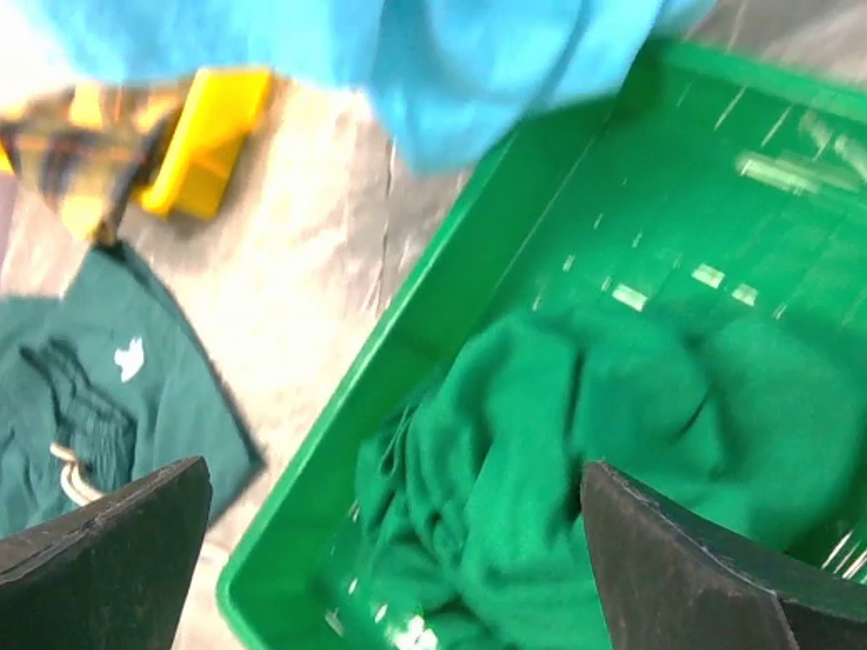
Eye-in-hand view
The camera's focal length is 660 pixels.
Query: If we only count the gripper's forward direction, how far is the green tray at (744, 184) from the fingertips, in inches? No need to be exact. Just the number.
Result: 8
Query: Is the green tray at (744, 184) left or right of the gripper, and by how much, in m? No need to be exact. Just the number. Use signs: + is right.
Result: +0.16
